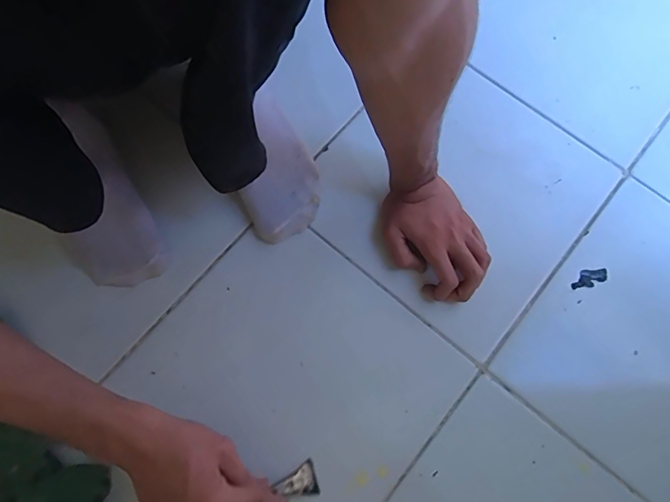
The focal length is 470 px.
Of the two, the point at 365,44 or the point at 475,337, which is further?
the point at 475,337

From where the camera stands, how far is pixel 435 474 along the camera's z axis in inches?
18.53

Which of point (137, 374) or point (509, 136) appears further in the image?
point (509, 136)

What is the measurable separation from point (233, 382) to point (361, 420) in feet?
0.463

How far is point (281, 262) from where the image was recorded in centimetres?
53.9

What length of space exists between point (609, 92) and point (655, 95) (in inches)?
2.13

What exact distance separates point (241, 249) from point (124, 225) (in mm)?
129

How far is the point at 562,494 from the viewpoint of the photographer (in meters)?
0.465

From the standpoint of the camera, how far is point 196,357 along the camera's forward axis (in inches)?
20.03

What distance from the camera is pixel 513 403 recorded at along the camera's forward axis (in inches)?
19.23

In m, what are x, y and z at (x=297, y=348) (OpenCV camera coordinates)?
(-0.040, 0.106, 0.510)

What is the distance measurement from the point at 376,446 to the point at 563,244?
12.21 inches

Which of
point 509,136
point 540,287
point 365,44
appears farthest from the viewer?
point 509,136

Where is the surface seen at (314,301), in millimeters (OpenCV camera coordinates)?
(-23, 56, 527)

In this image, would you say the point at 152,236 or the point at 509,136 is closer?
the point at 152,236

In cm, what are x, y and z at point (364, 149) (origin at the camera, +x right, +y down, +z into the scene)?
(3.6, -12.2, 56.5)

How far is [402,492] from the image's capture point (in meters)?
0.468

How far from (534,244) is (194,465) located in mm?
424

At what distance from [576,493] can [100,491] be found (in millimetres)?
467

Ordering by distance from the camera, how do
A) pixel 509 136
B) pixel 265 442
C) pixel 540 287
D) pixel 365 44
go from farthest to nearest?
pixel 509 136, pixel 540 287, pixel 265 442, pixel 365 44

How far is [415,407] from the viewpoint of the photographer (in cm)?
48.8

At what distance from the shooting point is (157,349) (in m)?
0.508

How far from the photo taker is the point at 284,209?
52.7 centimetres
